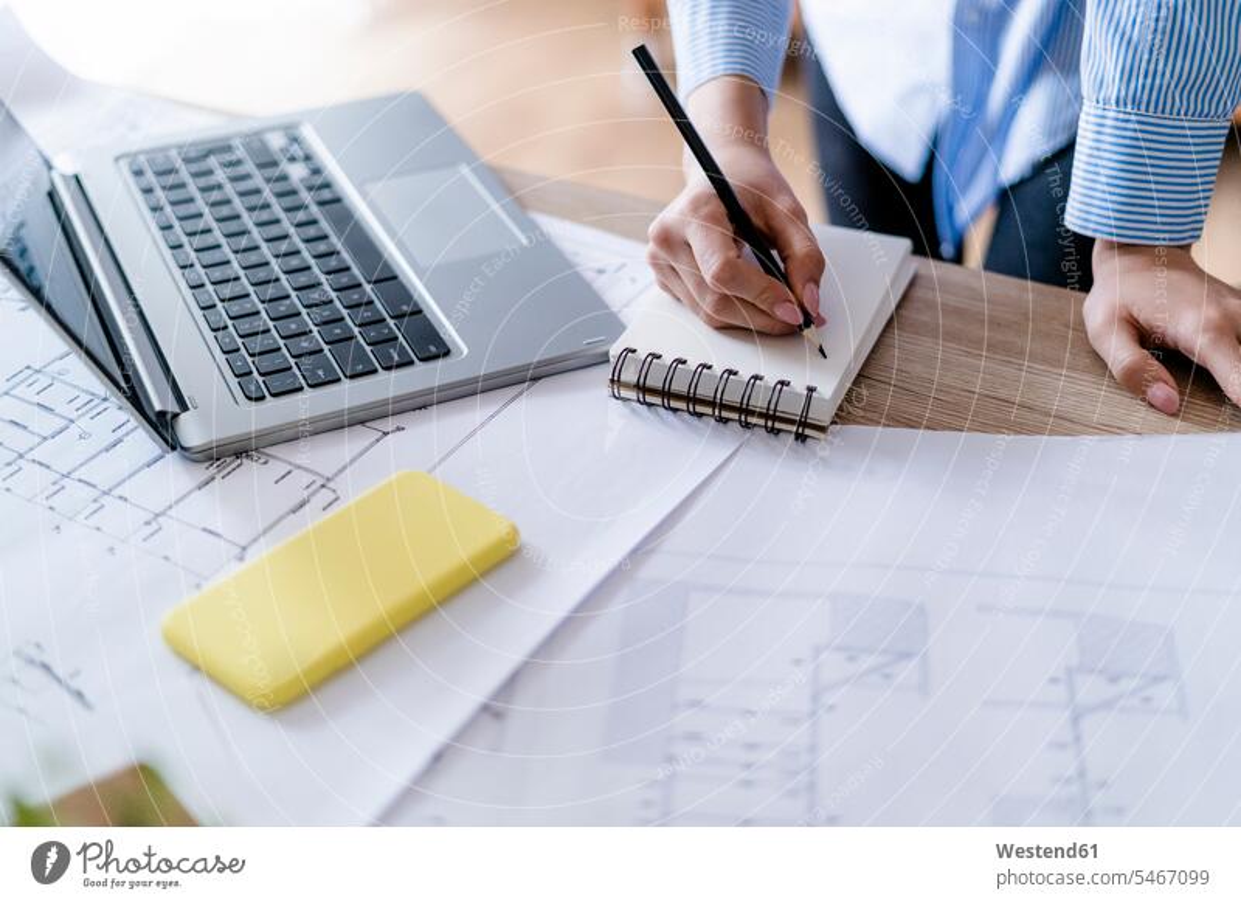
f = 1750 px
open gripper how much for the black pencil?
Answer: 0.7 centimeters
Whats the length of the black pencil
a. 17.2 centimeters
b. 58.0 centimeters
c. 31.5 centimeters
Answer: a
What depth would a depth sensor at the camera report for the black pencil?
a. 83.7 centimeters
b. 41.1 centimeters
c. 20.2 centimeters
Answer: a
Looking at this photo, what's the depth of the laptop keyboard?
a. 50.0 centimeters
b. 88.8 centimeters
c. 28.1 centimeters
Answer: b
